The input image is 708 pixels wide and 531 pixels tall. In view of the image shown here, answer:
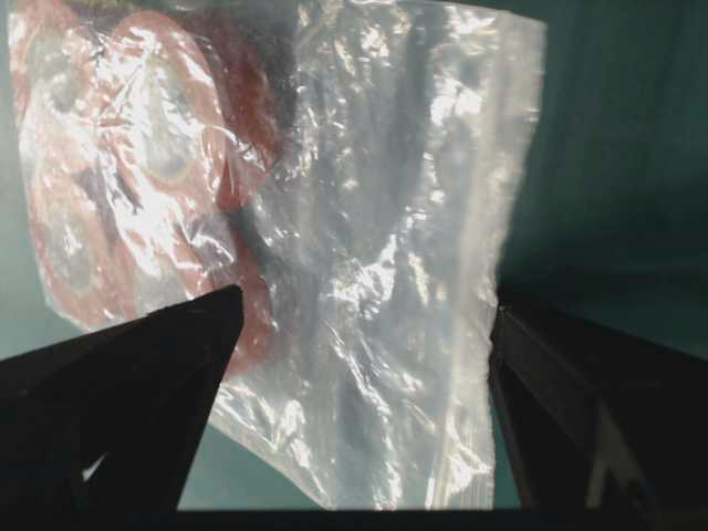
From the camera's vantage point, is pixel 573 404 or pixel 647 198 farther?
pixel 647 198

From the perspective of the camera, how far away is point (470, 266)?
164mm

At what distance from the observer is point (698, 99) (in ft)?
0.413

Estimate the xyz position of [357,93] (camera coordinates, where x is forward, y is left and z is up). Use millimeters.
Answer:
(174, -2, 44)

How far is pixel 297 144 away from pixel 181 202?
0.042 meters

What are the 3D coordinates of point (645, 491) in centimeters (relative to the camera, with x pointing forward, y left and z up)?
(7.7, -3.2, -2.3)

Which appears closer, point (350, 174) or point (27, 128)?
point (350, 174)

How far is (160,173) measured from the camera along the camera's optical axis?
21.2 centimetres

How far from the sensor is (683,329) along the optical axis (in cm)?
13.8

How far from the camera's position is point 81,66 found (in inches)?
8.94

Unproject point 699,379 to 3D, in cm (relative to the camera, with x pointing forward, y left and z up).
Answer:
(9.2, -4.5, -1.3)

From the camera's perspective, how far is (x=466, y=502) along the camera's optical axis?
0.600ft

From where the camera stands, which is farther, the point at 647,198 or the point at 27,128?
the point at 27,128

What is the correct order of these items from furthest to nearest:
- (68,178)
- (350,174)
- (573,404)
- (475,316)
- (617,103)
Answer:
1. (68,178)
2. (350,174)
3. (475,316)
4. (617,103)
5. (573,404)

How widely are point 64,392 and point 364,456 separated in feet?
0.423

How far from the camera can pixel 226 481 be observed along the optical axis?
0.872 feet

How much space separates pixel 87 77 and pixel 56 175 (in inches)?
1.70

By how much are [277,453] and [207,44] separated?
13.0cm

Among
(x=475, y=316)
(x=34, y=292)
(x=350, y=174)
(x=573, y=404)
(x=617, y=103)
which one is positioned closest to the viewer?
(x=573, y=404)

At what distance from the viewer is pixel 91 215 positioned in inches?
9.60

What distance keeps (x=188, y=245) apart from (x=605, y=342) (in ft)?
0.447

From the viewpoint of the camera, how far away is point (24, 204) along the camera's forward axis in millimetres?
321

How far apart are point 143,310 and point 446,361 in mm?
114
